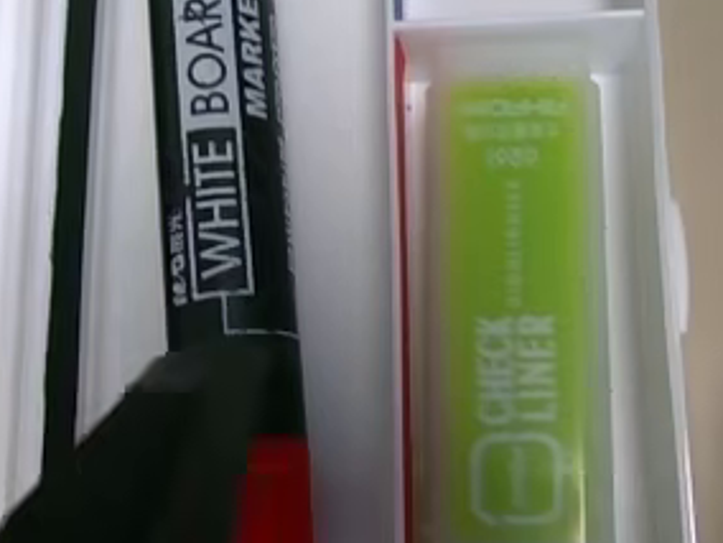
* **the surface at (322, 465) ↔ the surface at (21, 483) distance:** 4 cm
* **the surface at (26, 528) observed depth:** 8 cm
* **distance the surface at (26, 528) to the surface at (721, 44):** 12 cm
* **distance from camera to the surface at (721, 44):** 15 cm
